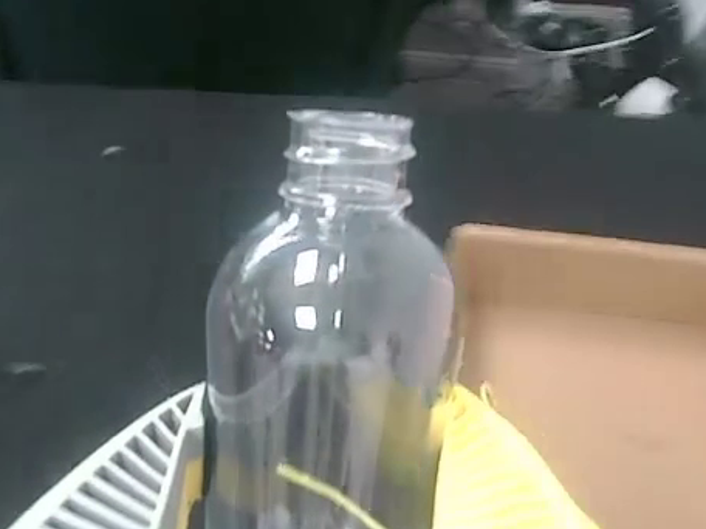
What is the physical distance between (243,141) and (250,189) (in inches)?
1.70

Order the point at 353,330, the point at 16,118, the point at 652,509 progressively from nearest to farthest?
1. the point at 353,330
2. the point at 652,509
3. the point at 16,118

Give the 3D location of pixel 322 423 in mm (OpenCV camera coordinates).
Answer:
(-5, 25, 110)

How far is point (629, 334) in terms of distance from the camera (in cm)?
38.6

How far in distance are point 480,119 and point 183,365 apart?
0.26 m

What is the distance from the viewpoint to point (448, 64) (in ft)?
5.33

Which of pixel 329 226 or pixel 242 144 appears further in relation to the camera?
pixel 242 144

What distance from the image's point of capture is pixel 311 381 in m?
0.11

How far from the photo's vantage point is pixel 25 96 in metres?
0.46

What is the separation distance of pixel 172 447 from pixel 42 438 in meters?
0.24

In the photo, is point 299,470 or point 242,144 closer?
point 299,470

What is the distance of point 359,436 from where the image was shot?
0.364 ft

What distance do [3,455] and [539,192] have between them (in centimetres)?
33.3

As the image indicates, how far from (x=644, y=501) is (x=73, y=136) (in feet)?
1.25

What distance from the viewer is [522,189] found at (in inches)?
17.60

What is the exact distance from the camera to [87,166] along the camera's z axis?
0.43 metres

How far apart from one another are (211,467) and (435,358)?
0.04 m

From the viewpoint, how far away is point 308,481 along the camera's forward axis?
112mm

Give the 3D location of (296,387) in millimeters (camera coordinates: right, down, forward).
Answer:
(-9, 19, 110)

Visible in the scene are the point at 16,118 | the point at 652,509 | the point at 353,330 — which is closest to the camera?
the point at 353,330

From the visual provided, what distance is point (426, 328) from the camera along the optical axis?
111mm

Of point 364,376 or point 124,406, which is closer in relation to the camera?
point 364,376

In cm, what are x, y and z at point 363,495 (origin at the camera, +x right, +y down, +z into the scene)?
(0.2, 3.7, 11.2)
